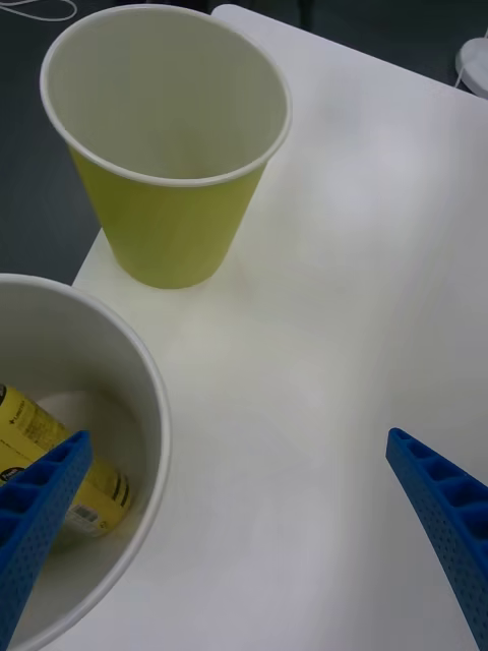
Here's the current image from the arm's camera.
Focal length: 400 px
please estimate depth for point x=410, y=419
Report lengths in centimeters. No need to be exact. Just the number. 51
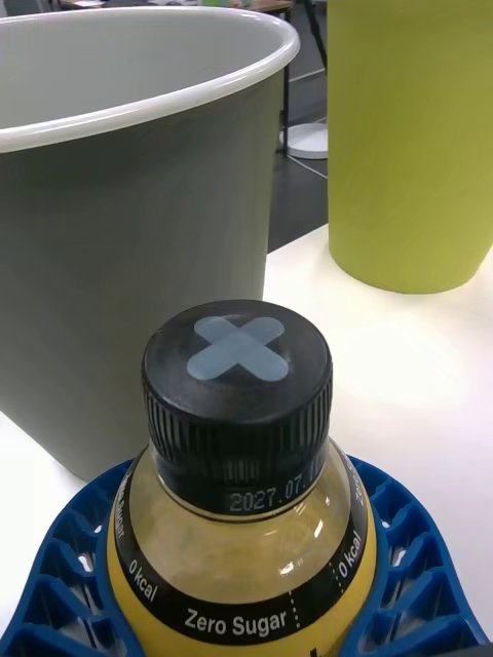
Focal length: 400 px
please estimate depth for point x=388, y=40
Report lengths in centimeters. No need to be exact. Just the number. 25
